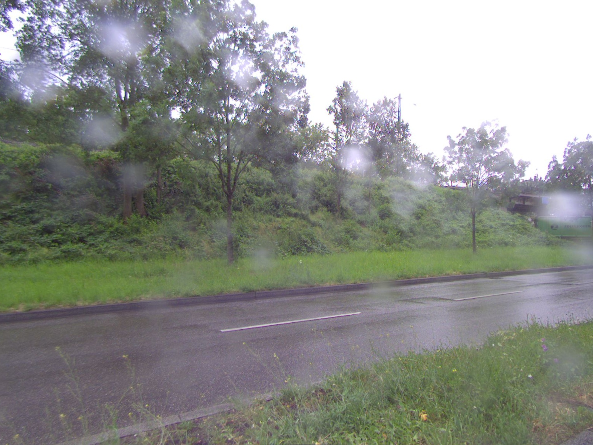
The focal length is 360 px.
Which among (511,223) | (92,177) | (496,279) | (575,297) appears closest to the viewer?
(575,297)

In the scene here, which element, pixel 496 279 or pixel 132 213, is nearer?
pixel 496 279

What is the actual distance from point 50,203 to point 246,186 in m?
10.2

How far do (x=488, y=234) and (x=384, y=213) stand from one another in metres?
7.92

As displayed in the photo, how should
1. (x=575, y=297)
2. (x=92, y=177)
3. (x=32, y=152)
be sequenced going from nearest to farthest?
(x=575, y=297), (x=92, y=177), (x=32, y=152)

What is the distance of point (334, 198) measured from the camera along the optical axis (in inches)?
951

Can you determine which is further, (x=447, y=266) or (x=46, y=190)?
(x=46, y=190)

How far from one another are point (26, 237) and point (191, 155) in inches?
326

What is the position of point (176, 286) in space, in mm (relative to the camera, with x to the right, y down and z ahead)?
(-3020, 1544, 9312)

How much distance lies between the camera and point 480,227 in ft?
93.4

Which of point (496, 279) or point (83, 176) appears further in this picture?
point (83, 176)

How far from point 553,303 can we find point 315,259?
8953mm

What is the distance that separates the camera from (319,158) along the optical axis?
58026 mm

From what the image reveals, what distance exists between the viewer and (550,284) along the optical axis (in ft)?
35.2

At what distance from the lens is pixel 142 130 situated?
10.3m

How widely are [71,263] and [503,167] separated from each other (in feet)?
65.0

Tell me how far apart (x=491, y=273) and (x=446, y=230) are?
40.8 ft

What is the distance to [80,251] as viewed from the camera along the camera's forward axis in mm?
13556

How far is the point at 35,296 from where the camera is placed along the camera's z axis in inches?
314

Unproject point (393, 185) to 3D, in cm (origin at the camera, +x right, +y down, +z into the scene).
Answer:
(864, -319, 3234)

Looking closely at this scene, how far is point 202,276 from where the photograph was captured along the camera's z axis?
10.7 m

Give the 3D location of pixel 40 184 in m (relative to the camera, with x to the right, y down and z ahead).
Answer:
(-12.05, -1.71, 17.52)

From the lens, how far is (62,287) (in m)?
8.51
